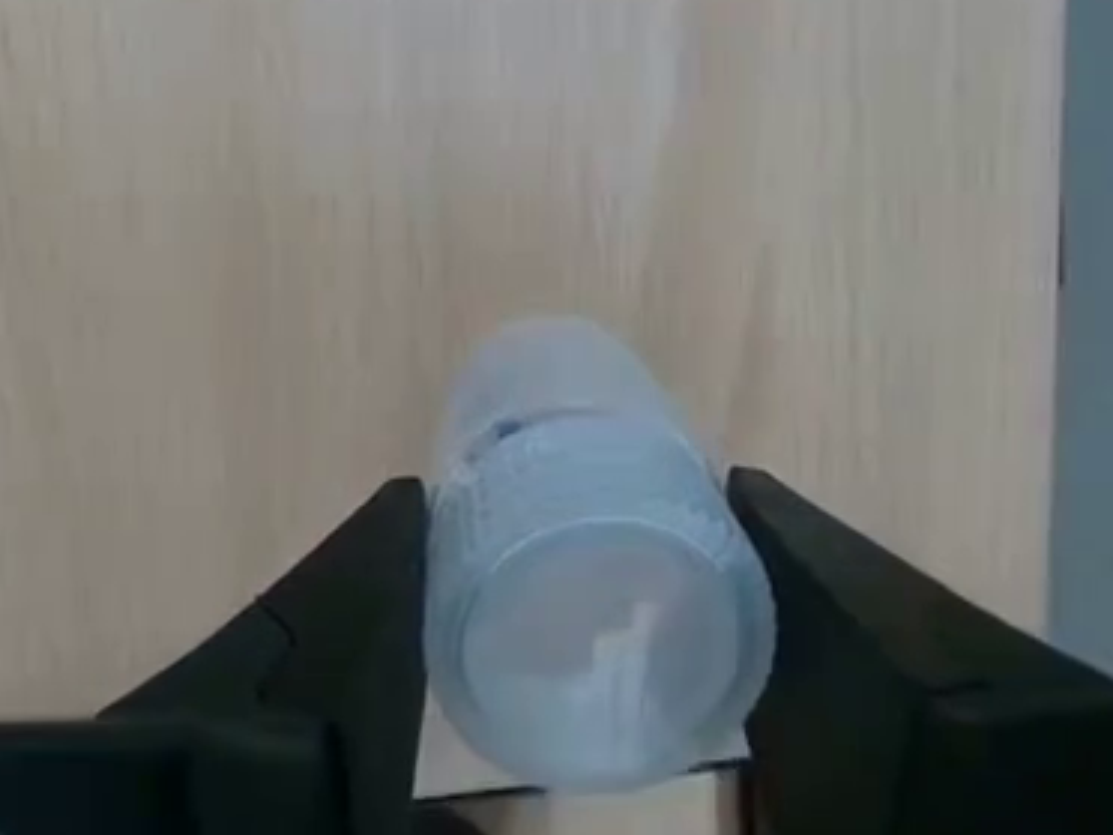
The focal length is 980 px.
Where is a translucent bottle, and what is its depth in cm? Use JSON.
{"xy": [599, 624], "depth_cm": 7.6}
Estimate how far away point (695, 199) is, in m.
0.15
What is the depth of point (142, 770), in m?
0.04
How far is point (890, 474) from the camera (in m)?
0.16
